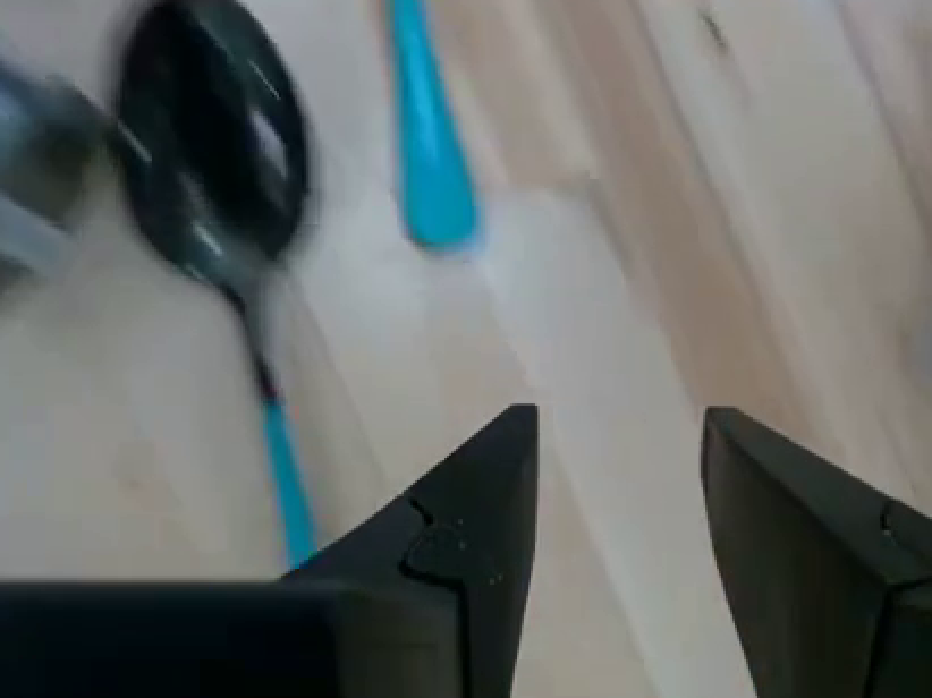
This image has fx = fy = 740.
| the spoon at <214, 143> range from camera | 157 mm |
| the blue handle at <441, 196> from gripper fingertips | 105 mm |
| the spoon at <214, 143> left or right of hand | left |
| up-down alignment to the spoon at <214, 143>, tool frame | up: 34 mm |
